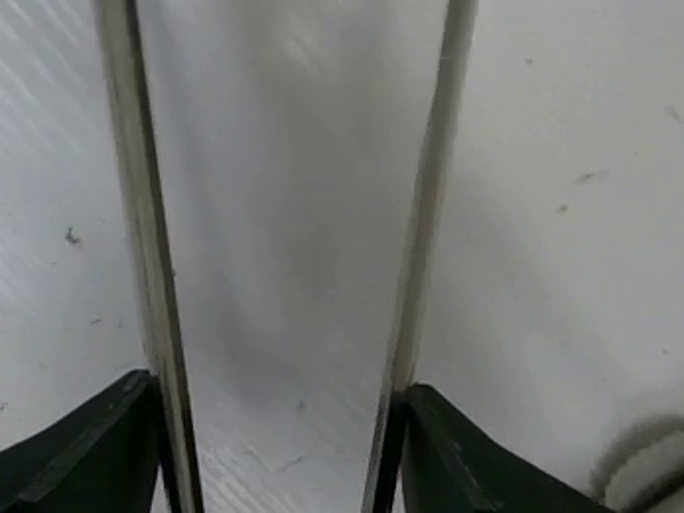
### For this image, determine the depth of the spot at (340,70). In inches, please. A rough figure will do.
Measured from the camera, the spot at (340,70) is 7 in away.

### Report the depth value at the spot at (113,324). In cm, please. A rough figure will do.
The spot at (113,324) sits 20 cm from the camera.

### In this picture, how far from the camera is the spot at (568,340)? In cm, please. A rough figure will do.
Looking through the camera, the spot at (568,340) is about 22 cm away.

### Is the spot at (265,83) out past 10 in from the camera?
no

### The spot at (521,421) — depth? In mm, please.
In this image, the depth of the spot at (521,421) is roughly 223 mm.

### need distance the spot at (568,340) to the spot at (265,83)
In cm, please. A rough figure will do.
Straight-line distance, the spot at (568,340) to the spot at (265,83): 11 cm.

